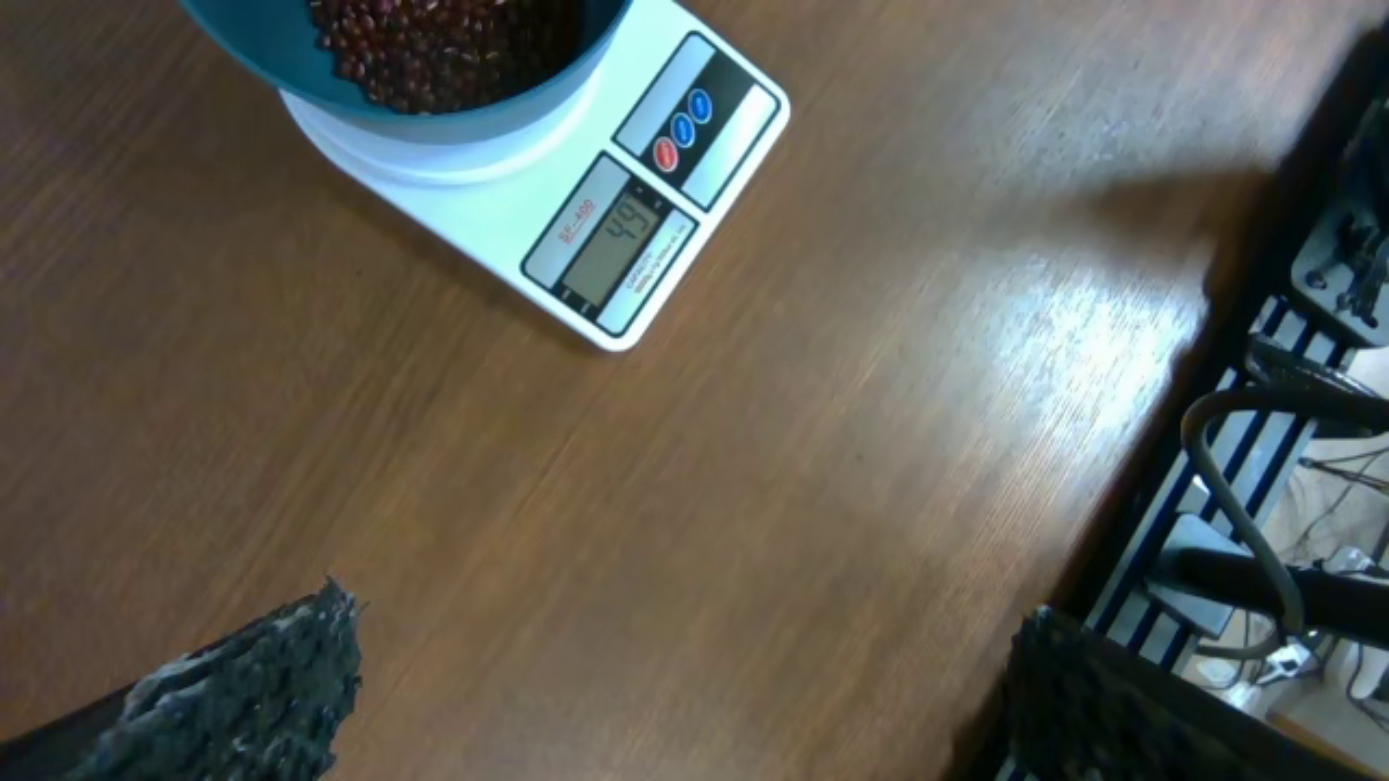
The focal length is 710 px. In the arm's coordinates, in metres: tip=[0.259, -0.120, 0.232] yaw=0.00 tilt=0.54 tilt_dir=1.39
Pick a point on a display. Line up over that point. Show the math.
Display: pixel (595, 272)
Where the gripper would land: (639, 498)
Offset right in the image: about -0.022 m
Offset up in the image: about 0.104 m
Image right, in the arm's axes = (cos(yaw), sin(yaw)) = (cos(0.00), sin(0.00)) = (1.000, 0.000)
Image up, in the arm's axes = (-sin(yaw), cos(yaw)) = (0.000, 1.000)
Move = offset right * image right + offset up * image up = -0.022 * (1.000, 0.000) + 0.104 * (0.000, 1.000) = (-0.022, 0.104) m
New position = tip + move = (0.259, -0.120) + (-0.022, 0.104) = (0.237, -0.016) m
Distance to move = sqrt((-0.022)^2 + 0.104^2) = 0.106 m
Lined up before moving (within 0.02 m)? 0.106 >= 0.02, so no
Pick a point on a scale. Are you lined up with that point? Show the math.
Scale: pixel (580, 202)
Where the gripper would land: (639, 498)
Offset right in the image: about -0.029 m
Offset up in the image: about 0.134 m
Image right, in the arm's axes = (cos(yaw), sin(yaw)) = (cos(0.00), sin(0.00)) = (1.000, 0.000)
Image up, in the arm's axes = (-sin(yaw), cos(yaw)) = (0.000, 1.000)
Move = offset right * image right + offset up * image up = -0.029 * (1.000, 0.000) + 0.134 * (0.000, 1.000) = (-0.029, 0.134) m
New position = tip + move = (0.259, -0.120) + (-0.029, 0.134) = (0.230, 0.014) m
Distance to move = sqrt((-0.029)^2 + 0.134^2) = 0.137 m
Lined up (within 0.02 m)? 0.137 >= 0.02, so no
